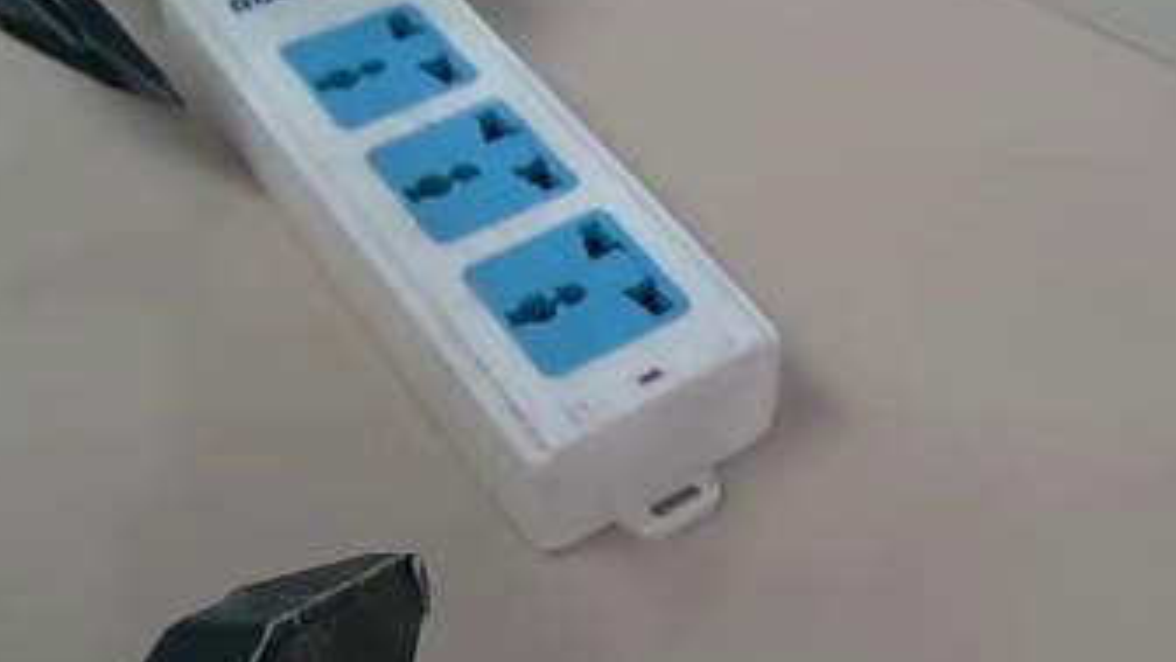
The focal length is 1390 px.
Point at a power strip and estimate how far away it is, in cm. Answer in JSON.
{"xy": [596, 366], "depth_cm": 25.5}
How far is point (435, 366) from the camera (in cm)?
26.5
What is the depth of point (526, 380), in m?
0.253
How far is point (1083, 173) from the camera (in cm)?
34.1
